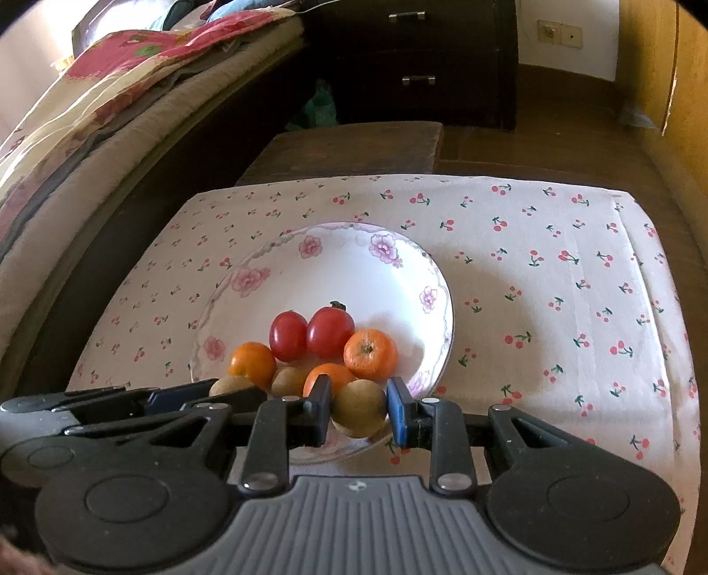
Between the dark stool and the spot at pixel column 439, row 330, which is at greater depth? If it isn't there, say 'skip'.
the dark stool
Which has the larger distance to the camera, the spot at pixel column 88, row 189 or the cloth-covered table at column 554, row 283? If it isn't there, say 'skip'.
the spot at pixel column 88, row 189
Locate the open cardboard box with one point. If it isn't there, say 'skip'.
skip
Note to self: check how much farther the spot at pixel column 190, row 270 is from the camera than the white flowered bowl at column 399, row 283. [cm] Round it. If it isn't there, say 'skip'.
9 centimetres
